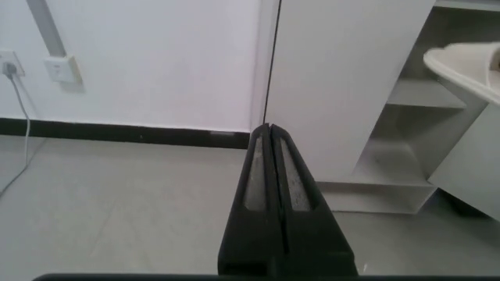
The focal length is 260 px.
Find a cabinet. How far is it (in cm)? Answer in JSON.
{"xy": [343, 86], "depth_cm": 39.3}
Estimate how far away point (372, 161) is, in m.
0.589
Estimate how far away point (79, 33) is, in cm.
54.4
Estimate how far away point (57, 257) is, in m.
0.481
